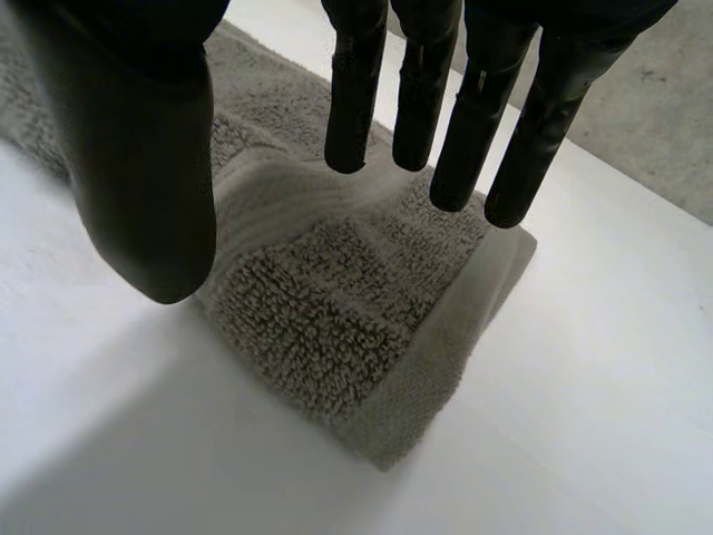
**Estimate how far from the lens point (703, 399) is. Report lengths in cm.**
~32.5 cm

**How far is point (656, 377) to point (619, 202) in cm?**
~26.2 cm

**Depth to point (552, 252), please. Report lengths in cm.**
~38.9 cm

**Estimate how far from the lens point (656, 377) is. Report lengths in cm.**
~32.3 cm

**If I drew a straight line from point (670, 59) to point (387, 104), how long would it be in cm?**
~34.0 cm

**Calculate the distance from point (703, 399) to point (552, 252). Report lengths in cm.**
~15.4 cm

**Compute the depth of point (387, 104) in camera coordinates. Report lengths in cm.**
~48.6 cm

